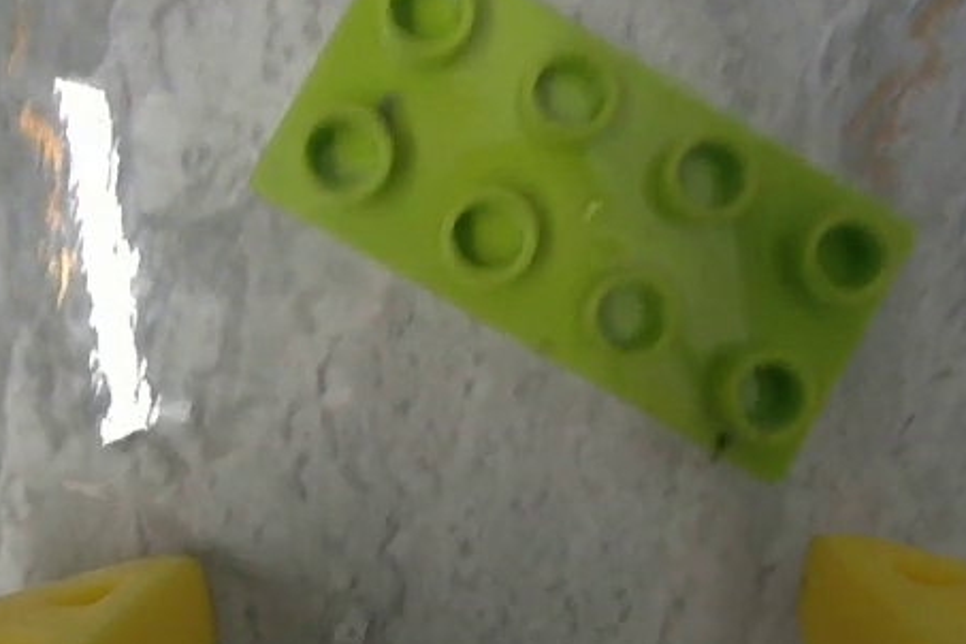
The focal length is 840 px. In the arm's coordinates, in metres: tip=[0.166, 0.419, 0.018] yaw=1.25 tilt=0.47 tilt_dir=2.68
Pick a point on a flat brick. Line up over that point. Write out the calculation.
Flat brick: at (585, 254)
Going straight down, the gripper lands at: (499, 576)
Error right in the image ≈ 0.009 m
Error up in the image ≈ 0.036 m
Image right, in the arm's axes = (cos(yaw), sin(yaw)) = (cos(1.25), sin(1.25)) = (0.315, 0.949)
Image up, in the arm's axes = (-sin(yaw), cos(yaw)) = (-0.949, 0.315)
Move = error right × image right + error up × image up = 0.009 × (0.315, 0.949) + 0.036 × (-0.949, 0.315) = (-0.031, 0.020) m
New position = tip + move = (0.166, 0.419) + (-0.031, 0.020) = (0.135, 0.439) m
Distance to move = √((-0.031)² + 0.020²) = 0.037 m
Already lined up (within 0.02 m)? 0.037 ≥ 0.02, so no
